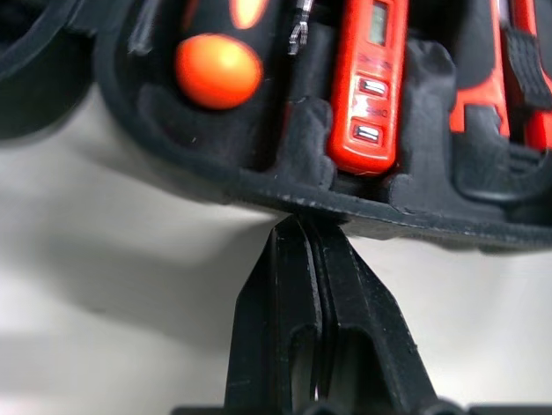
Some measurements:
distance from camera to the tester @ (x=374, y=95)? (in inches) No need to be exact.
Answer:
4 inches
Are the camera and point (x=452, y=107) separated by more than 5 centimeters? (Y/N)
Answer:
Y
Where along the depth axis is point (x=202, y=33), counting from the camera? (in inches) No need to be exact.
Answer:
4 inches
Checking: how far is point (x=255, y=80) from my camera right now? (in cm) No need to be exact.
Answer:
10 centimeters
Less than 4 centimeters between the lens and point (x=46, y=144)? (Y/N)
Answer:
N
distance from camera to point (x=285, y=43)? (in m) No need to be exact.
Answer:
0.11 meters
